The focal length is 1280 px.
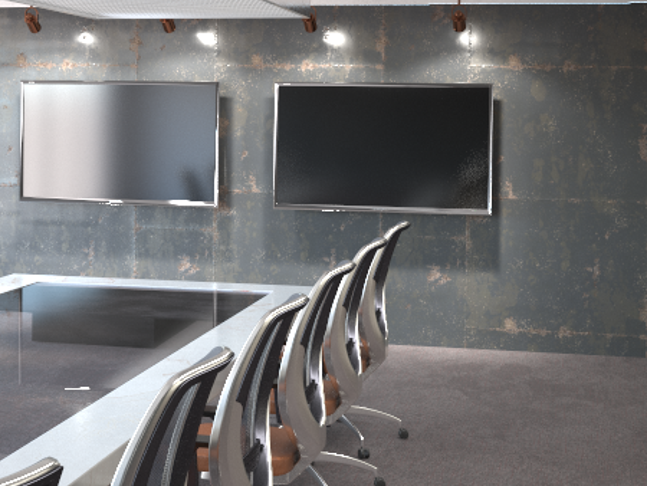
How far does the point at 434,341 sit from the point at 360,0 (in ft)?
8.53

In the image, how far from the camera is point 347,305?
5587 mm

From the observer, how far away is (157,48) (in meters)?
9.77

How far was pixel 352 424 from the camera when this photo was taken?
659cm

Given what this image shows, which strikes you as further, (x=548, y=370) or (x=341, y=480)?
(x=548, y=370)

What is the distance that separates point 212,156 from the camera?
9.64 metres

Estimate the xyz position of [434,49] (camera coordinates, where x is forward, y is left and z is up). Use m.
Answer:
(9.39, -0.82, 1.43)

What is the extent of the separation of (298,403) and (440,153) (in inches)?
193

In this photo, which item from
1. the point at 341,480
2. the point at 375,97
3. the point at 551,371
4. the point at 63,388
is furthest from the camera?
the point at 375,97

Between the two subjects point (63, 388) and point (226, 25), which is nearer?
point (63, 388)

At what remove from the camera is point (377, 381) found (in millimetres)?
8329

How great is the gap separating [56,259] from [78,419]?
6203mm

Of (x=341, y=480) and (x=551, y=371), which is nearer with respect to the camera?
(x=341, y=480)

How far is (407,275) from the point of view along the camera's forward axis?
959 centimetres

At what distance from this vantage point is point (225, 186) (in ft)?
32.1

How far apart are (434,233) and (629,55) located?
1.90 metres

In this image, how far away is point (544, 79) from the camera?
9280 millimetres

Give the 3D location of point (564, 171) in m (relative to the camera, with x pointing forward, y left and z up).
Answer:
(9.32, -1.74, 0.52)

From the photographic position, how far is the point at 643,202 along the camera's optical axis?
9248 millimetres

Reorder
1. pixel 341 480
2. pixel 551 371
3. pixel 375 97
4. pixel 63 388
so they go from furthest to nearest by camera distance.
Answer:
pixel 375 97
pixel 551 371
pixel 341 480
pixel 63 388

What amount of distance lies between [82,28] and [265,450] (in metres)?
6.44

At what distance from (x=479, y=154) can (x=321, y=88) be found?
1.26 meters

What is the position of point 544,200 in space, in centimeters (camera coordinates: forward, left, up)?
(937, -160, 31)
